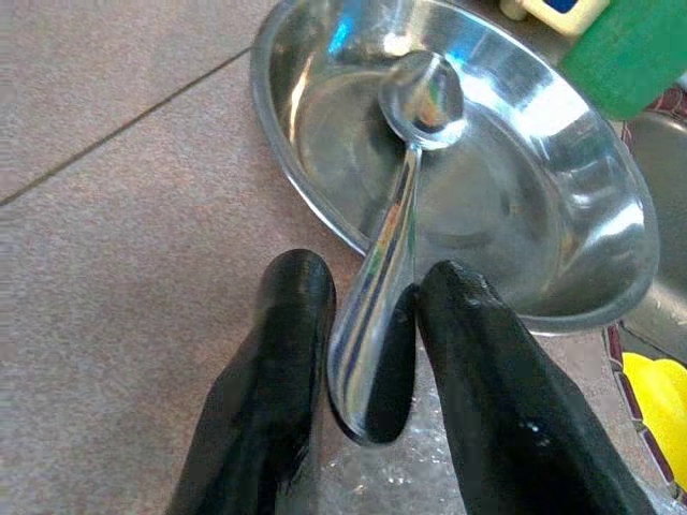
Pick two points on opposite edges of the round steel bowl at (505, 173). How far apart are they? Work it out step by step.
Real span ≈ 16.3 cm
Opposite edges: (252, 58), (657, 242)
Apparent span = √((657 - 252)² + (242 - 58)²) = 445 px
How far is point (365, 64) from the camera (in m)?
0.18
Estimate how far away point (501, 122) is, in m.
0.21
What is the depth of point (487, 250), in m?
0.17
